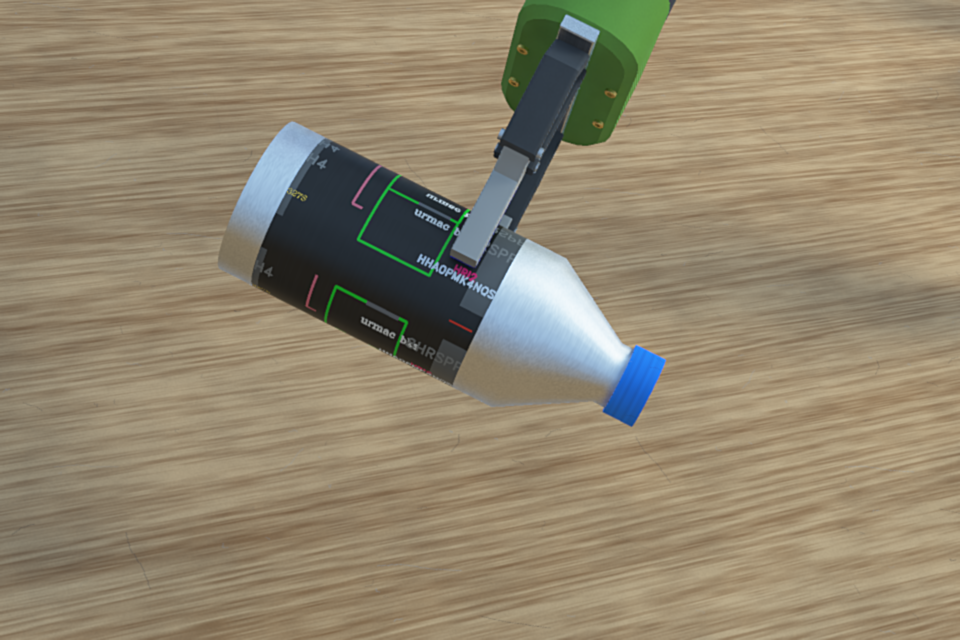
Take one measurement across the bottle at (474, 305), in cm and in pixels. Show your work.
Actual span ≈ 17.6 cm
Edge pixels: (244, 189), (649, 393)
Span in the image = √((649 - 244)² + (393 - 189)²) = 453 px
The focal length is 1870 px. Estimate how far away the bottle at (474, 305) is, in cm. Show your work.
Distance from the camera = focal length · actual span / span in the image = 1870 · 17.6 / 453 = 72.7 cm
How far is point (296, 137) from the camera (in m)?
0.732
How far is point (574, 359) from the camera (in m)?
0.723
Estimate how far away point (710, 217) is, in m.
1.105
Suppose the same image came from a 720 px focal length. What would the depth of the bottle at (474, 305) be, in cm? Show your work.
Distance from the camera = focal length · actual span / span in the image = 720 · 17.6 / 453 = 28.0 cm
